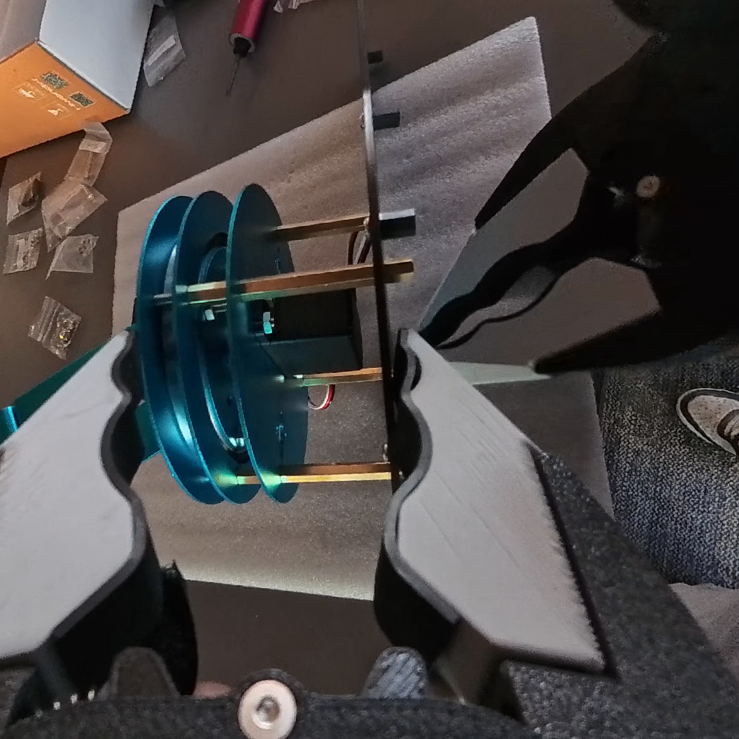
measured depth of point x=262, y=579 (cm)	27.6
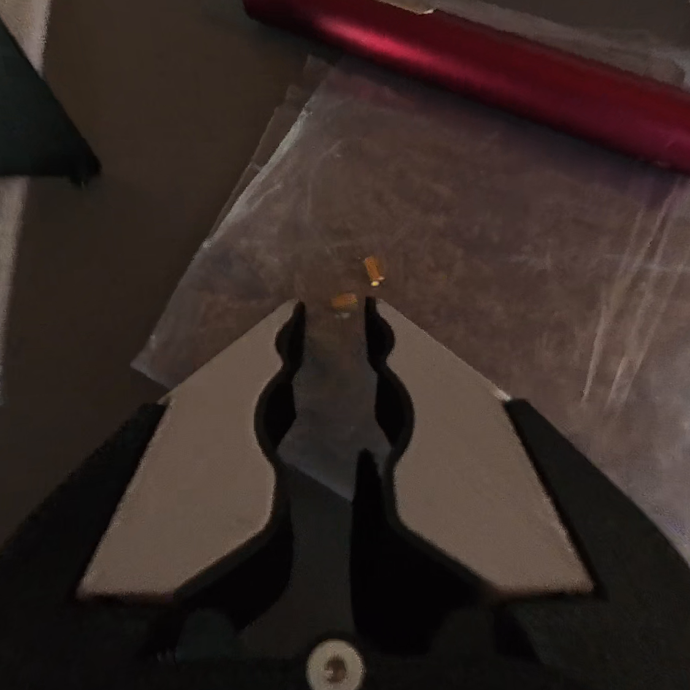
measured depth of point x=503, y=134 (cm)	16.4
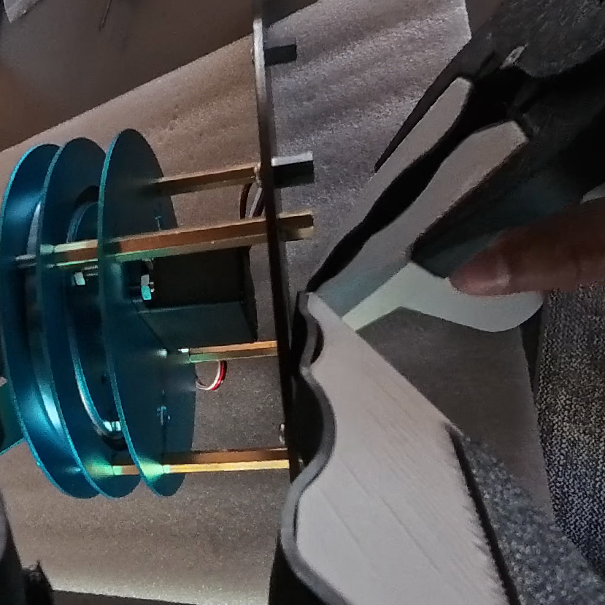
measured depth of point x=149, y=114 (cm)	33.6
